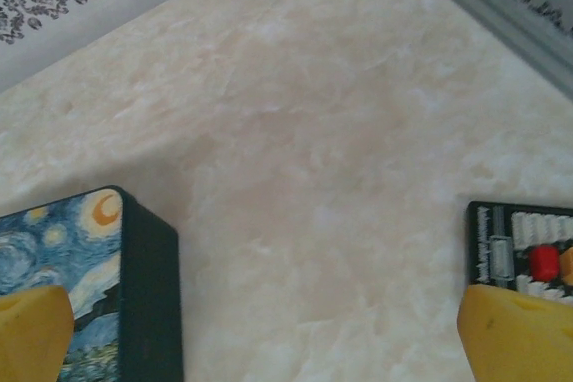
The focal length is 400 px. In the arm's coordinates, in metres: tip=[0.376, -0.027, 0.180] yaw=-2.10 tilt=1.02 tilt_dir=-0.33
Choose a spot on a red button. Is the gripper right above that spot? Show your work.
Red button: at (545, 262)
Where the gripper would land: (353, 354)
Error right in the picture ≈ 0.110 m
Error up in the picture ≈ 0.040 m
Picture right, in the arm's axes = (cos(yaw), sin(yaw)) = (cos(-2.10), sin(-2.10)) = (-0.505, -0.863)
Picture up, in the arm's axes = (-sin(yaw), cos(yaw)) = (0.863, -0.505)
Move = error right × picture right + error up × picture up = 0.110 × (-0.505, -0.863) + 0.040 × (0.863, -0.505) = (-0.021, -0.115) m
Target = tip + move = (0.376, -0.027) + (-0.021, -0.115) = (0.355, -0.142) m
Distance to move = √((-0.021)² + (-0.115)²) = 0.117 m
Lined up (within 0.02 m)? 0.117 ≥ 0.02, so no
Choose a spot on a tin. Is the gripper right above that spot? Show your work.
Tin: at (54, 254)
Where the gripper would land: (353, 354)
Error right in the picture ≈ -0.162 m
Error up in the picture ≈ 0.053 m
Picture right, in the arm's axes = (cos(yaw), sin(yaw)) = (cos(-2.10), sin(-2.10)) = (-0.505, -0.863)
Picture up, in the arm's axes = (-sin(yaw), cos(yaw)) = (0.863, -0.505)
Move = error right × picture right + error up × picture up = -0.162 × (-0.505, -0.863) + 0.053 × (0.863, -0.505) = (0.128, 0.113) m
Target = tip + move = (0.376, -0.027) + (0.128, 0.113) = (0.504, 0.086) m
Distance to move = √(0.128² + 0.113²) = 0.171 m
Lined up (within 0.02 m)? 0.171 ≥ 0.02, so no
